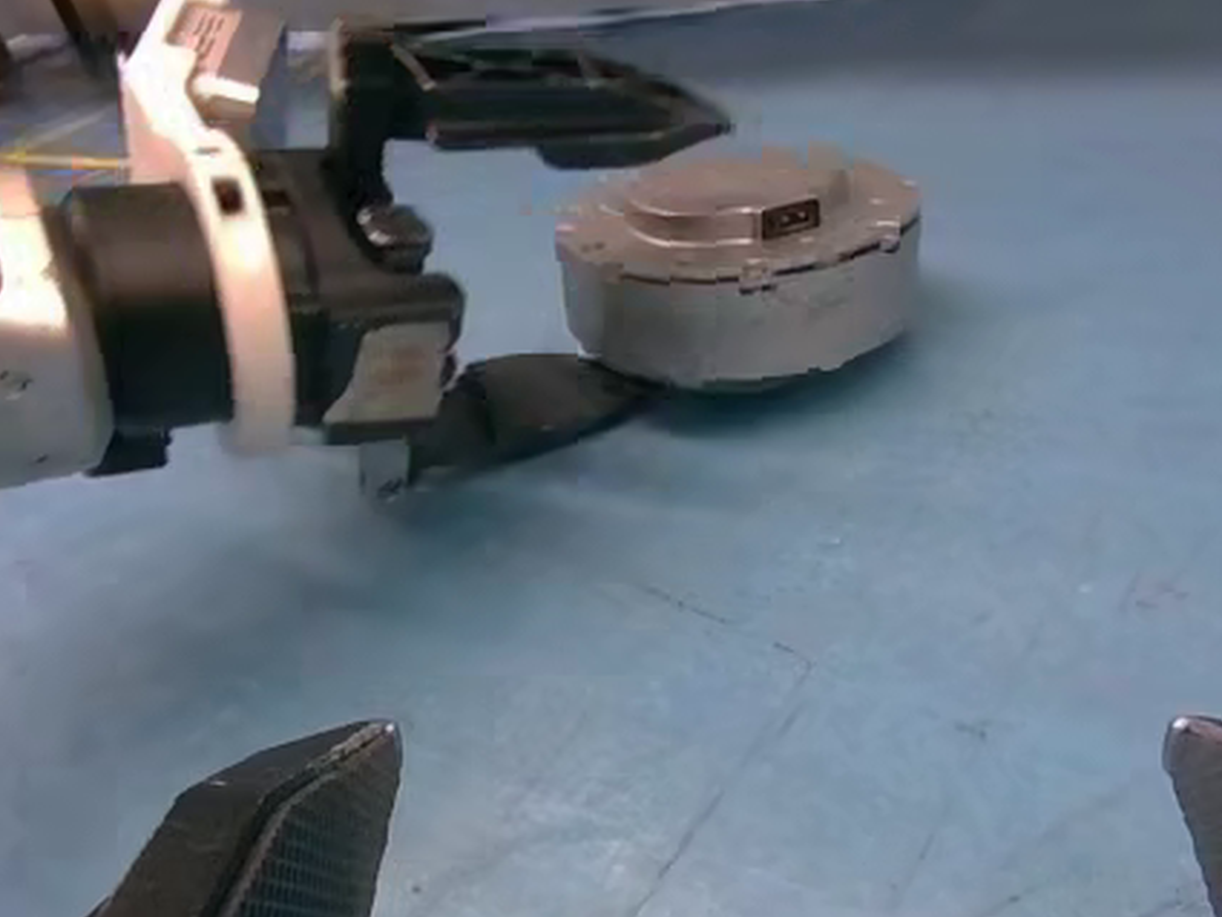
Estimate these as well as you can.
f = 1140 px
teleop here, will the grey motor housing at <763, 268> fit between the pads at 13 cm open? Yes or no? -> yes
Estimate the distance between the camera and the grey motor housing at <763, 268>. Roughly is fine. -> The depth at the grey motor housing at <763, 268> is 26 cm.
